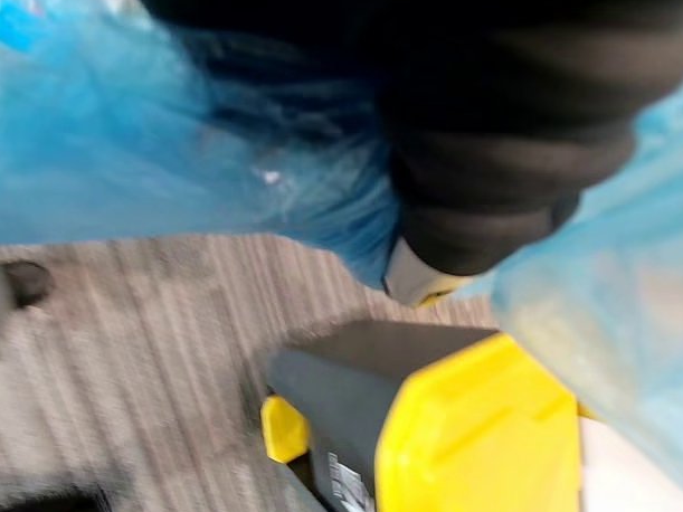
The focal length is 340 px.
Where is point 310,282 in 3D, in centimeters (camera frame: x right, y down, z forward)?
(-6.6, 5.6, 71.5)

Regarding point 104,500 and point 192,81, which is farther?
point 104,500

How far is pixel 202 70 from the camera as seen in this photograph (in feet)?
0.22

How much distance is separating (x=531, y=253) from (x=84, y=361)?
23.46 inches

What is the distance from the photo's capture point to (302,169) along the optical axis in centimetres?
8.1

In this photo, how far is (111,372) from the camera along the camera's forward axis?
0.51 m

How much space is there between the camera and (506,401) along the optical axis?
359 millimetres

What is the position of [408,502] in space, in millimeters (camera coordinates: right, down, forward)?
(60, 220, 292)

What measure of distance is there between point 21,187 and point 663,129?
0.517ft

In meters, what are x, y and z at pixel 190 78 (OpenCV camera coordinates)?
(-0.029, -0.034, 0.068)

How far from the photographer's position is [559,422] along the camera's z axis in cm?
43.3

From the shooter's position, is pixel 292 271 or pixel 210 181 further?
pixel 292 271

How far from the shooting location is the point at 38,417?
0.46 meters

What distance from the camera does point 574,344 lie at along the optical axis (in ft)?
0.41

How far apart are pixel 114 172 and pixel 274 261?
0.60 metres

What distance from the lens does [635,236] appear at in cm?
10.4

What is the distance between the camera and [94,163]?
0.233 ft

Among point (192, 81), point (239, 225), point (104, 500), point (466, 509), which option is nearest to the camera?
point (192, 81)

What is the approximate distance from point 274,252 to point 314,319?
0.17 meters

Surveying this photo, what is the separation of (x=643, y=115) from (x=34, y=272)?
24.31 inches

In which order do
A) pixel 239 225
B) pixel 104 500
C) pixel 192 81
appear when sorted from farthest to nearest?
pixel 104 500 → pixel 239 225 → pixel 192 81

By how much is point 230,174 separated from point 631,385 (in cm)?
14.7
